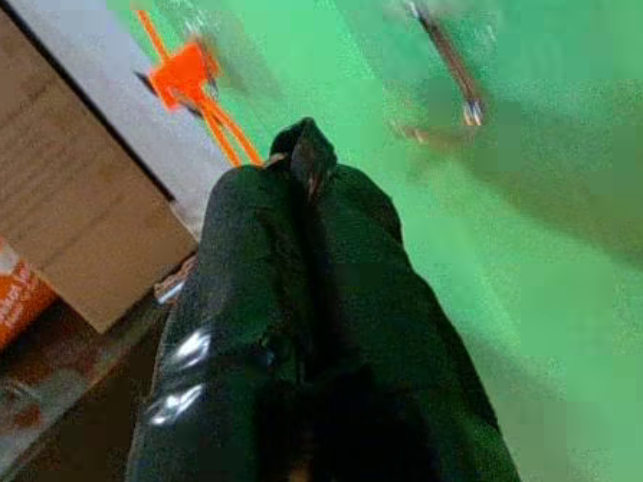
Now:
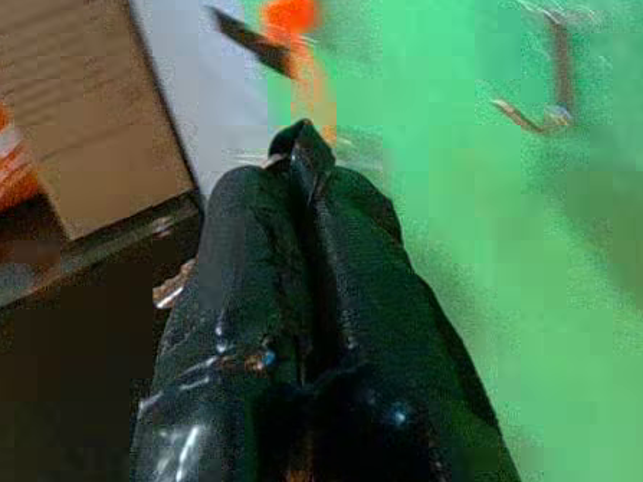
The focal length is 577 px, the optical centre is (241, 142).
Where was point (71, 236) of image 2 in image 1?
[99, 329]
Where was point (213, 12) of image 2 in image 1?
[139, 76]
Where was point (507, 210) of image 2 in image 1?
[471, 213]
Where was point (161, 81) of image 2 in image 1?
[133, 148]
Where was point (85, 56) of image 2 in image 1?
[51, 151]
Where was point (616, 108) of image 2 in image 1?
[527, 88]
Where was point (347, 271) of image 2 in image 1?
on the gripper
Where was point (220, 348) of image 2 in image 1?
on the gripper
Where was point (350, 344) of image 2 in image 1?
on the gripper
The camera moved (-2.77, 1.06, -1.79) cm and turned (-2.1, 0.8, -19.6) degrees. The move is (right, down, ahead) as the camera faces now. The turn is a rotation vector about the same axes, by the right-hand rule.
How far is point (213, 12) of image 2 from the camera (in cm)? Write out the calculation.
Match in image 1: (139, 76)
Lens distortion: small
With the camera's turn undone = (139, 76) rotated by (2.1, -0.8, 19.6) degrees = (162, 23)
Shift in x = 162 - 213 = -51 px
Pixels from centre = 162 - 241 = -79 px
Depth = (focal length * move right - pixels from centre * move ahead) / shift = (577 * (-2.77) - (-79) * (-1.79)) / (-51) = (-1598.29 - 141.41) / (-51) = -1739.7 / (-51) = 34.1 cm
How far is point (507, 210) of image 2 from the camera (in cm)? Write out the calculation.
Match in image 1: (471, 213)
Lens distortion: small
With the camera's turn undone = (471, 213) rotated by (2.1, -0.8, 19.6) degrees = (427, 262)
Shift in x = 427 - 507 = -80 px
Pixels from centre = 427 - 241 = 186 px
Depth = (focal length * move right - pixels from centre * move ahead) / shift = (577 * (-2.77) - 186 * (-1.79)) / (-80) = (-1598.29 - (-332.94)) / (-80) = -1265.35 / (-80) = 15.8 cm
